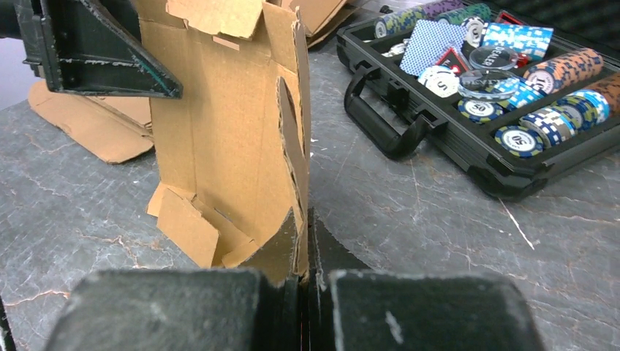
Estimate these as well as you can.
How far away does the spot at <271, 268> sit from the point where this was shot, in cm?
7.7 centimeters
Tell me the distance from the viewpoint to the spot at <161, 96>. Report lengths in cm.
24.9 centimeters
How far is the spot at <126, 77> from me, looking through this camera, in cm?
23.5 centimeters
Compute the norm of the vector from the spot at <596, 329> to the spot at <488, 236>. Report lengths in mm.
94 millimeters
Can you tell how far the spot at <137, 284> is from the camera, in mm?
33 millimeters
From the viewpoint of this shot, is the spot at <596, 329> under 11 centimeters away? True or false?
False
